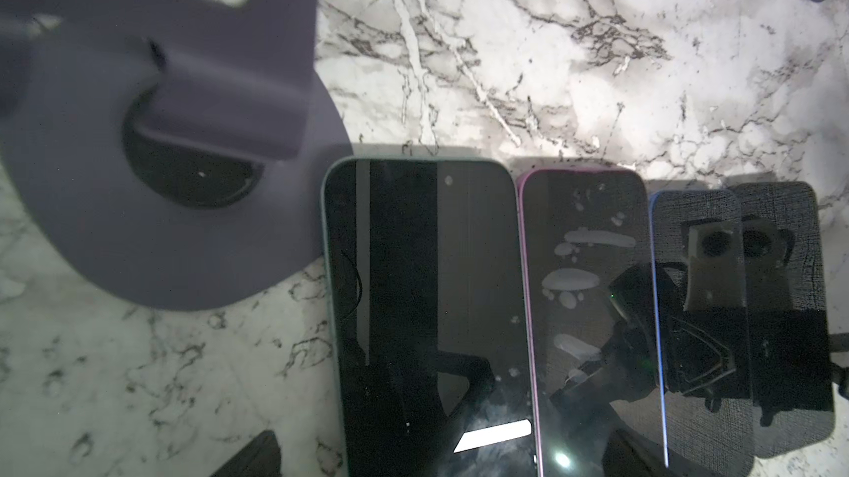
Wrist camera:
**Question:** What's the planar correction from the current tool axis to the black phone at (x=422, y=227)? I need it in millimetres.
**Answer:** 5 millimetres left, then 46 millimetres up

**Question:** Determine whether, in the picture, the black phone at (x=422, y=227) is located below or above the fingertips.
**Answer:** above

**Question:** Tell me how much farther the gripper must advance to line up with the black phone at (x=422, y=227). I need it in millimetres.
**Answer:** roughly 46 millimetres

